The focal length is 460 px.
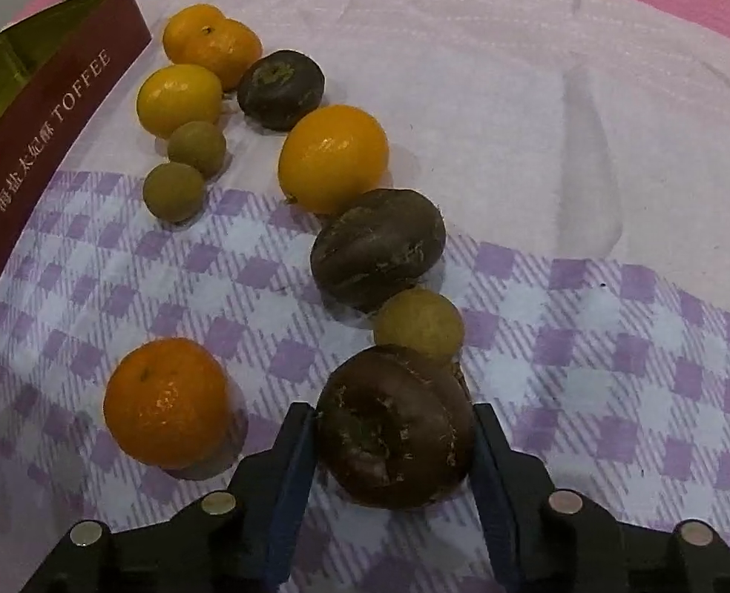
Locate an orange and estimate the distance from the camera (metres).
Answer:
[168,402], 0.106 metres

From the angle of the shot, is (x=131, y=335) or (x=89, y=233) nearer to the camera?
(x=131, y=335)

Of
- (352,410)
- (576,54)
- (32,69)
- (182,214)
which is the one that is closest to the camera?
(352,410)

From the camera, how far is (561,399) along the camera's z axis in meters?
0.120

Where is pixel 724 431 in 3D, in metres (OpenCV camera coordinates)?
(0.113, 0.043, 0.107)

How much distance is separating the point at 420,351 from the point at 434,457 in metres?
0.029

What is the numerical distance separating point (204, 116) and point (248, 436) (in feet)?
0.436

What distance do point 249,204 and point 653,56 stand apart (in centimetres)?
22.4

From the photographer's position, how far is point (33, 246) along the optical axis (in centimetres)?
17.8

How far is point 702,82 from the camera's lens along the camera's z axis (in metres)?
0.178

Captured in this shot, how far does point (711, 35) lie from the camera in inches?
7.92

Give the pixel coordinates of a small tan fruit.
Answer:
[419, 325]

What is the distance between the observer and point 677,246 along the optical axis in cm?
13.7

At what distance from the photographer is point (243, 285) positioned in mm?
150

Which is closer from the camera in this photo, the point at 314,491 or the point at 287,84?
the point at 314,491

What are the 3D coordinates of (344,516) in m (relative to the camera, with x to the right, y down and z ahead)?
(-0.006, 0.060, 0.115)

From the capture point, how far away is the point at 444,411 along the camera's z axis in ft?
0.319

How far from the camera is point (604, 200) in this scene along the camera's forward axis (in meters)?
0.148
